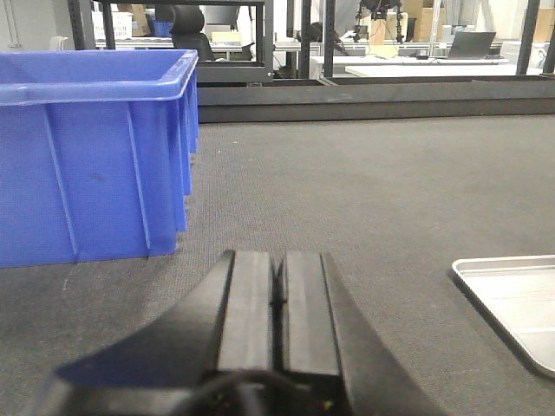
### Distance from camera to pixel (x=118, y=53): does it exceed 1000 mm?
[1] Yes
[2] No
2

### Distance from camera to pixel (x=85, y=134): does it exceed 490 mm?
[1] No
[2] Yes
1

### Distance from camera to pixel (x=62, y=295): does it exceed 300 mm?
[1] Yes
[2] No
1

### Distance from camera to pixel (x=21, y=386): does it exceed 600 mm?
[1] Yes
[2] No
2

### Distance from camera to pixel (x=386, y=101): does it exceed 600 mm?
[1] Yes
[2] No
1

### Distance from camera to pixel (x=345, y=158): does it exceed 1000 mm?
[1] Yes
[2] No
2

